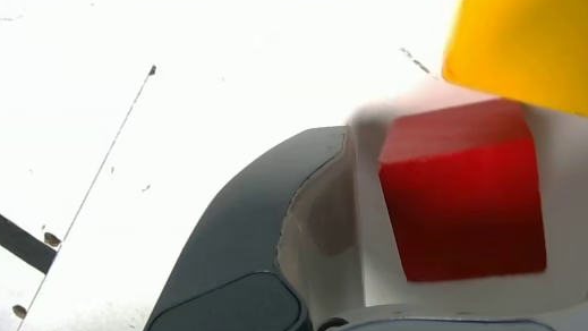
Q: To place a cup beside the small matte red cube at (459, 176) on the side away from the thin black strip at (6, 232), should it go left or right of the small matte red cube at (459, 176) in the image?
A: right
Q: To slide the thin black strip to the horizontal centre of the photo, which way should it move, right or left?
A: right
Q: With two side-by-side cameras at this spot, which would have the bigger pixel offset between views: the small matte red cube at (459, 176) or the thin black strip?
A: the small matte red cube
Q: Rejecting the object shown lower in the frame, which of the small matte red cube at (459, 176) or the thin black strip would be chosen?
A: the small matte red cube
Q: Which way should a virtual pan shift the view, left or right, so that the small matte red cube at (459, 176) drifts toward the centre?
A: right
